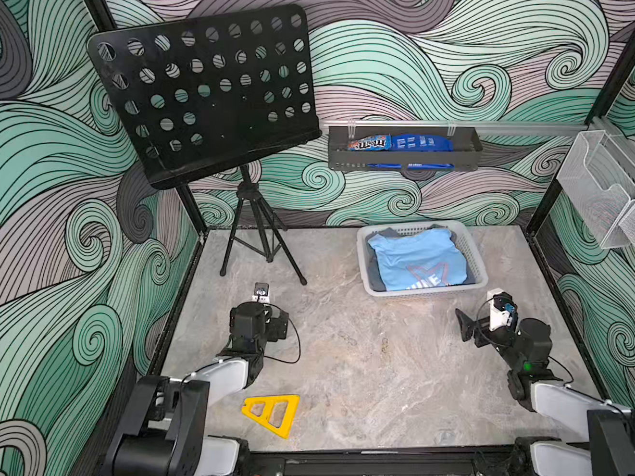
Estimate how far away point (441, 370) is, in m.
0.91
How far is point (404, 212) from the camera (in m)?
1.24
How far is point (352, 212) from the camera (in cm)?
123.0
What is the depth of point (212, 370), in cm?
55.9
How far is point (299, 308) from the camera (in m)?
1.03
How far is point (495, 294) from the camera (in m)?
0.75
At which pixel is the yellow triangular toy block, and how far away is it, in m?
(274, 410), 0.841 m
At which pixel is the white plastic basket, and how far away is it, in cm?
(477, 276), 100.8 cm
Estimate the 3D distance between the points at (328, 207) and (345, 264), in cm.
21.6
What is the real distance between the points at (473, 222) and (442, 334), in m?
0.49
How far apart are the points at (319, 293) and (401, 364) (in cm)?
32.0
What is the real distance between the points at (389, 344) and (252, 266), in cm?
50.1
